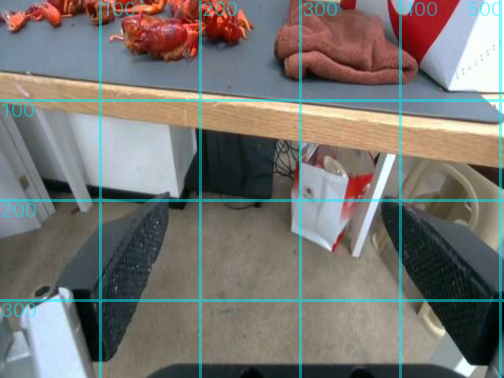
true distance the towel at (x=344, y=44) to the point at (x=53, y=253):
130.6 cm.
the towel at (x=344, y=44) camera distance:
26.4 cm.
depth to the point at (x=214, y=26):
30.0 cm.
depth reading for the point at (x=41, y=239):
114.2 cm.
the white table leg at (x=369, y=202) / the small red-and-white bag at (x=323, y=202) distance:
17.8 cm.
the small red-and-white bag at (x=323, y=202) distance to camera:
108.0 cm.
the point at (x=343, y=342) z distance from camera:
91.4 cm.
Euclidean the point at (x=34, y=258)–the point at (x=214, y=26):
123.1 cm.
